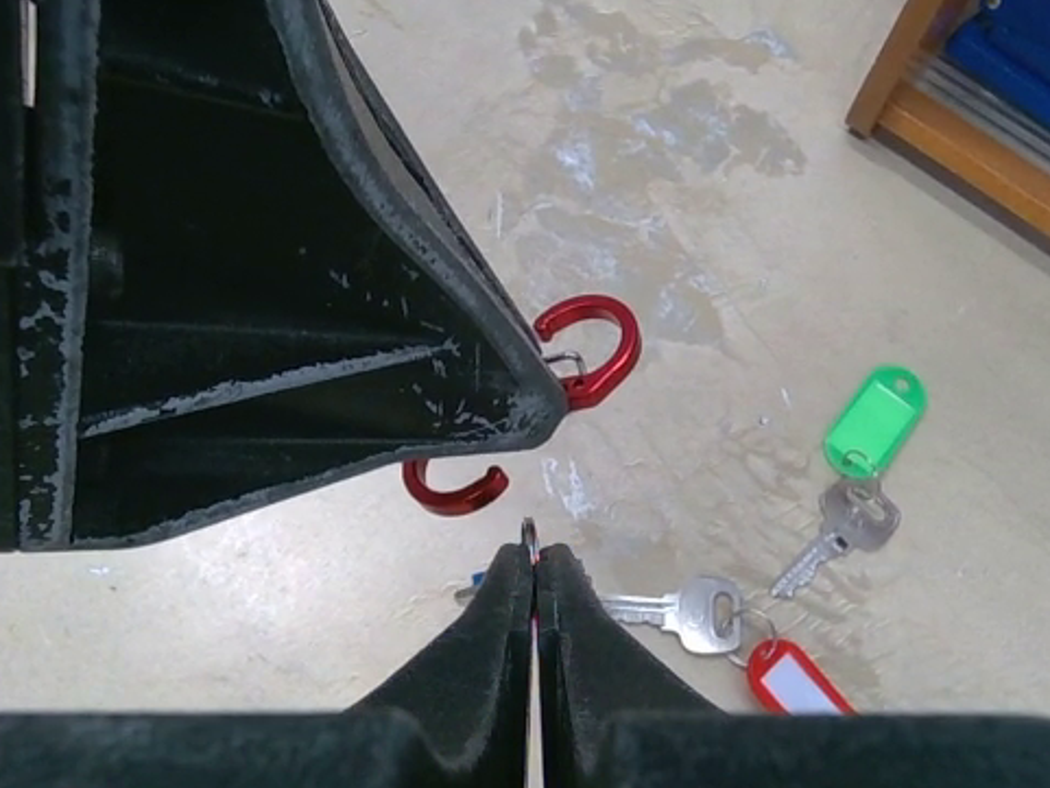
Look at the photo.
Question: Where should a highlight box go to cover the red-tagged key at (784, 677), right or left?
Answer: right

Question: A person stands in front of the camera, facing it. Which of their hands, right or left, is farther from the red-tagged key at (784, 677)?
Answer: right

Question: With sorted(objs, key=lambda o: -o.x), would the green-tagged key at (883, 413) appear after or before a detection at the image's centre column?
Answer: before

